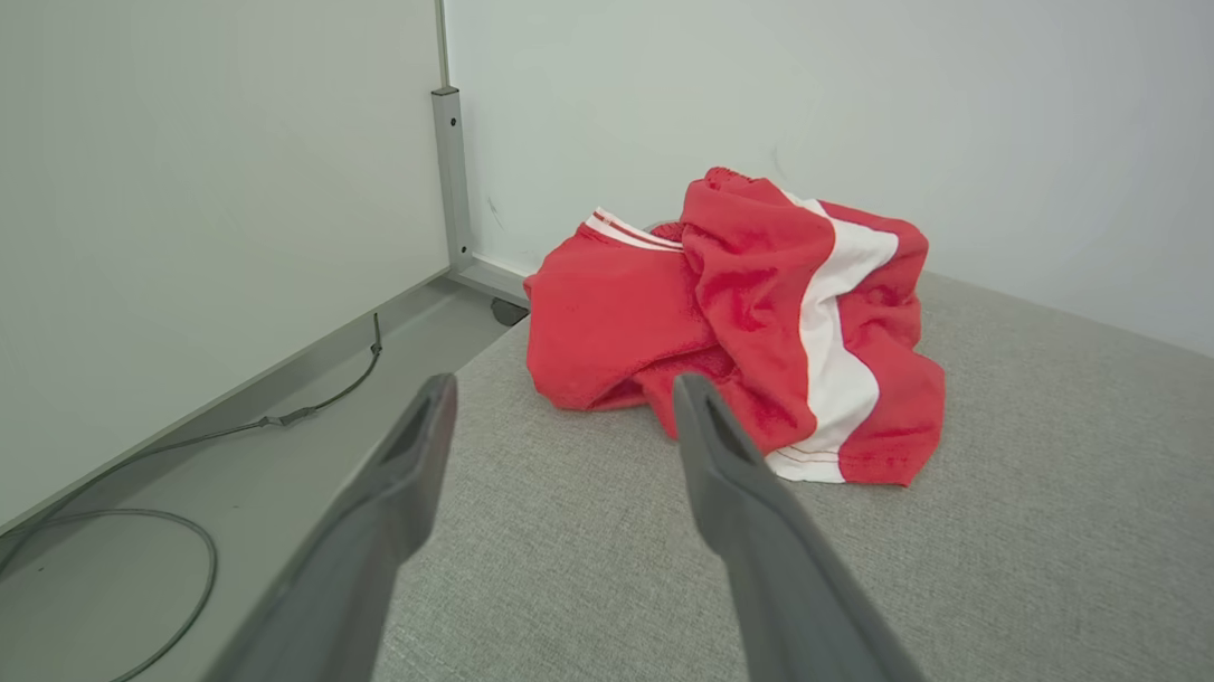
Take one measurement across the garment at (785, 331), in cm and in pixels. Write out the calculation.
Actual span ≈ 25.2 cm
Opposite edges: (545, 259), (945, 380)
Span in pixels = √((945 - 545)² + (380 - 259)²) = 418 px
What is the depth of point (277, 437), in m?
0.783
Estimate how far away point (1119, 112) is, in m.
0.462
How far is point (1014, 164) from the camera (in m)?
0.523
